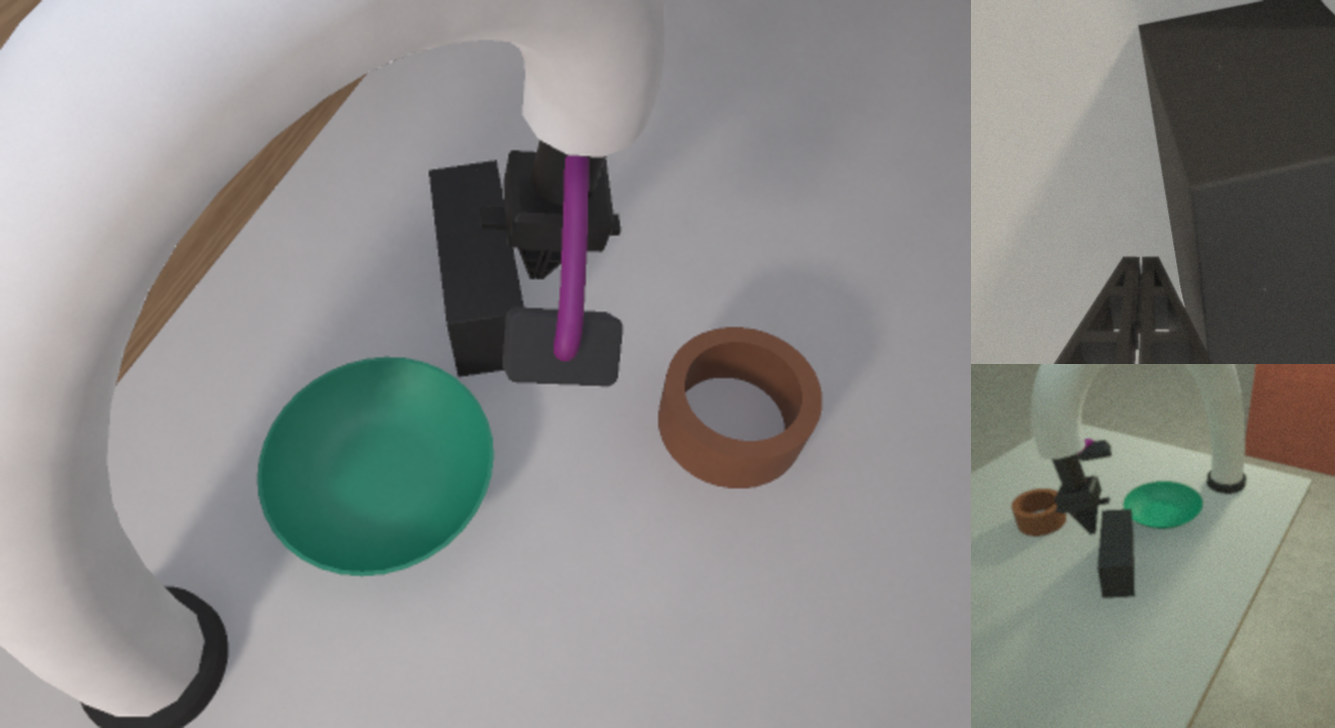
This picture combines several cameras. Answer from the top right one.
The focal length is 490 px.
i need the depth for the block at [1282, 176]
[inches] About 3.9 inches.
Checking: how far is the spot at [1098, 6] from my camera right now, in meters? It's 0.143 meters away.
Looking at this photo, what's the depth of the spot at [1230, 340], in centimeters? Maybe 14.8 centimeters.
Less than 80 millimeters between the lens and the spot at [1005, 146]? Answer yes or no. no
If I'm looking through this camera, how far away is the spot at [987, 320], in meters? 0.244 meters or so.
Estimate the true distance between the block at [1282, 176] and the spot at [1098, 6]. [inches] I'd say 3.1 inches.
